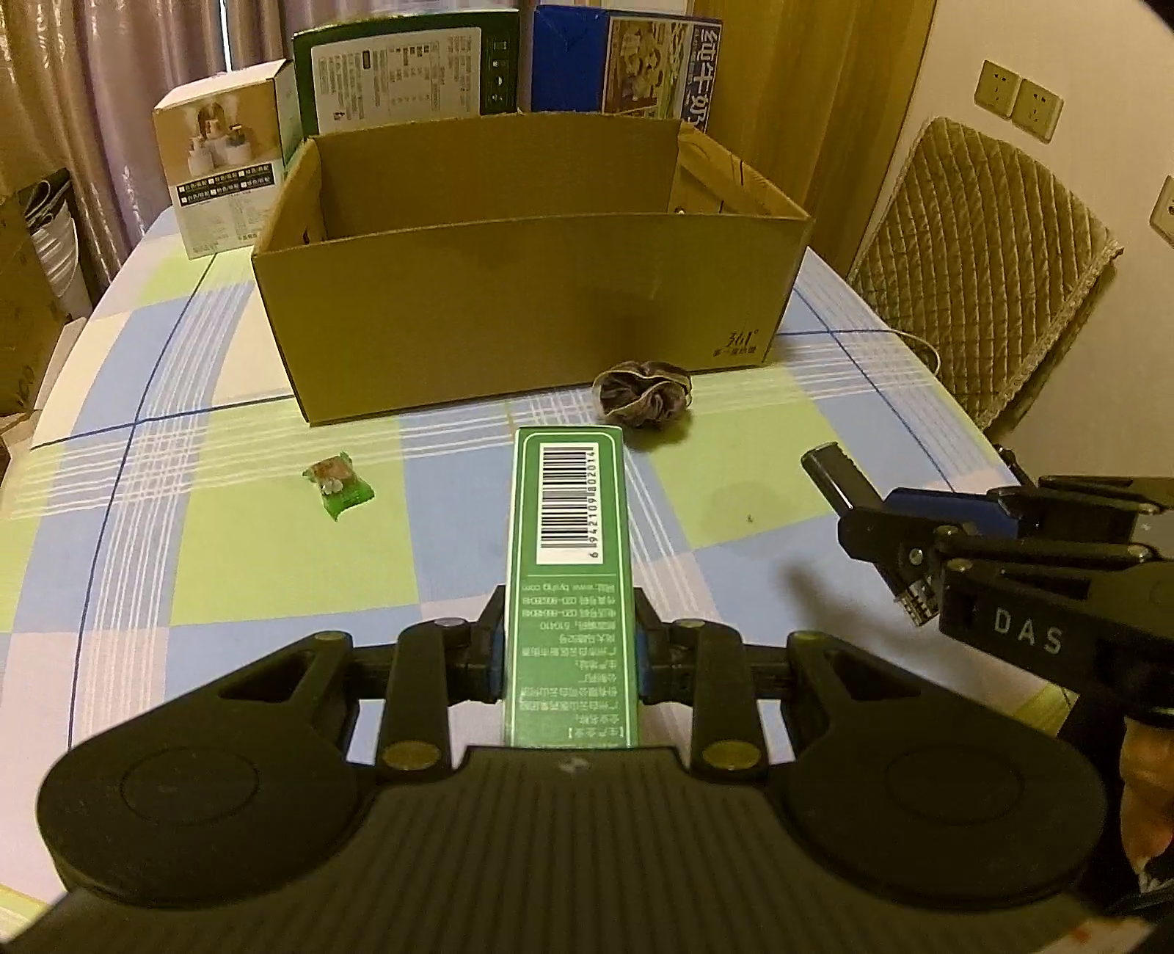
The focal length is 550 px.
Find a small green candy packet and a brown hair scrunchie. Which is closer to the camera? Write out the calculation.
Small green candy packet: at (338, 483), depth ≈ 29.0 cm
Brown hair scrunchie: at (644, 392), depth ≈ 32.6 cm
Compare the depths: 29.0 < 32.6
Closer to the camera: small green candy packet
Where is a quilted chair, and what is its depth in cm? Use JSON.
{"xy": [983, 264], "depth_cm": 65.3}
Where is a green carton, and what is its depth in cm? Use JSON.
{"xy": [407, 67], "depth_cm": 37.0}
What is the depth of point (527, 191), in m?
0.45
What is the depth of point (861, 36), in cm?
60.4
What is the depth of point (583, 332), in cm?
33.2
